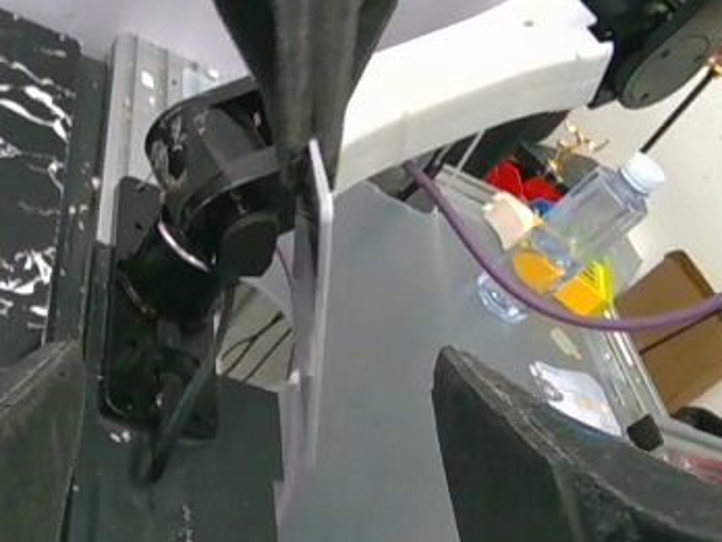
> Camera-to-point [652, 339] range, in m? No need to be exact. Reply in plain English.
The distance between the lens and point [652, 339] is 2.54m.
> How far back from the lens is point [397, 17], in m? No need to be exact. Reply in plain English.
The z-distance from the camera to point [397, 17] is 0.73m.
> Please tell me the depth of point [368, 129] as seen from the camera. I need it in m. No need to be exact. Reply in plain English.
The range from the camera to point [368, 129] is 0.43m.
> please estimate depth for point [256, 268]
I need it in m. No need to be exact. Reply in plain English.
The distance between the lens and point [256, 268] is 0.45m.
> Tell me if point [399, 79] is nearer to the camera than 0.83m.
yep
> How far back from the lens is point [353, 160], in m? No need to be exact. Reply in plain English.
Measured from the camera, point [353, 160] is 0.44m away.
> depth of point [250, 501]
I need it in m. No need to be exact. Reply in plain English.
From where the picture was taken, point [250, 501] is about 0.45m away.
